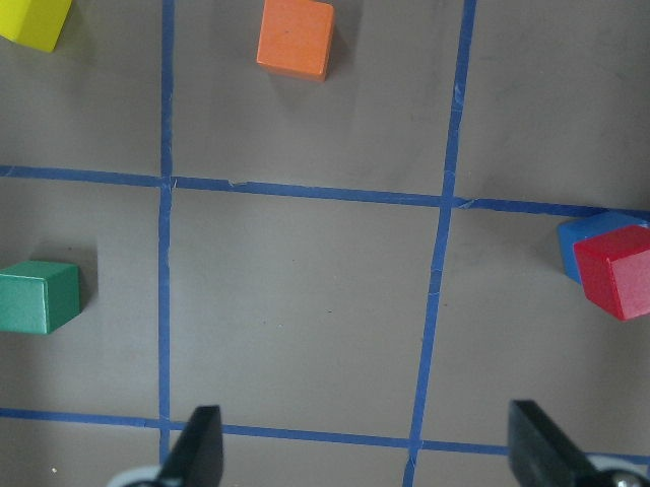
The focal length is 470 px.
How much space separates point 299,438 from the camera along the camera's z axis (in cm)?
46.3

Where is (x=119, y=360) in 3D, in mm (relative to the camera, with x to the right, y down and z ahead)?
(-198, 112, 451)

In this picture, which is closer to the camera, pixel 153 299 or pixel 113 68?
pixel 113 68

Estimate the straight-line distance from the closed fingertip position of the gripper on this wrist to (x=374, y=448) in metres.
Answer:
0.338

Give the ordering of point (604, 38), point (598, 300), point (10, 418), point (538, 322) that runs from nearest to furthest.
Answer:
1. point (598, 300)
2. point (604, 38)
3. point (538, 322)
4. point (10, 418)

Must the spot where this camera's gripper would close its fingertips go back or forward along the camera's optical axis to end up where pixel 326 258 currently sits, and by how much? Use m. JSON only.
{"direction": "forward", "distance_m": 0.265}

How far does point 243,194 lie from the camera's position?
414 millimetres

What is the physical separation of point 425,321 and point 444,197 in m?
0.115

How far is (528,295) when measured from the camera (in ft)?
1.405

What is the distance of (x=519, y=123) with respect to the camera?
39.7 cm

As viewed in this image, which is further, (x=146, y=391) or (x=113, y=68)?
(x=146, y=391)

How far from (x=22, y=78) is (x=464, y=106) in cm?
37.4

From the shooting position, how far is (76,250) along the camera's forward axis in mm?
428

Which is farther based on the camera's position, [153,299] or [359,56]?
[153,299]

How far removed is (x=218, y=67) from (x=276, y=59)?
73mm

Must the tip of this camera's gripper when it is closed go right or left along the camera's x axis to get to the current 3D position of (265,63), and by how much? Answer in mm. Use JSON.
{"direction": "left", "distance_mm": 57}

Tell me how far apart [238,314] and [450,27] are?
307mm

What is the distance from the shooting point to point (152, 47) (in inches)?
15.36

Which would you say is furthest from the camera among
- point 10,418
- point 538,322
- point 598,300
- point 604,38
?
point 10,418

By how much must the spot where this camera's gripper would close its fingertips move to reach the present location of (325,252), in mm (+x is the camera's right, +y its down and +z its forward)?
(-13, -50, 263)

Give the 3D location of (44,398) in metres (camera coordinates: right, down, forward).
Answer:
(-0.277, 0.152, 0.461)

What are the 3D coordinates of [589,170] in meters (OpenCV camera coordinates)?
(0.225, -0.062, 0.404)

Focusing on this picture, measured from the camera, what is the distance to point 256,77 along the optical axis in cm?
39.4

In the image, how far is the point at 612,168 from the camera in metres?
0.403

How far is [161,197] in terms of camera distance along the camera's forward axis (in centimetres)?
41.7

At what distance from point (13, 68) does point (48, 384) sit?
292mm

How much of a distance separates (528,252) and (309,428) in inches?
10.44
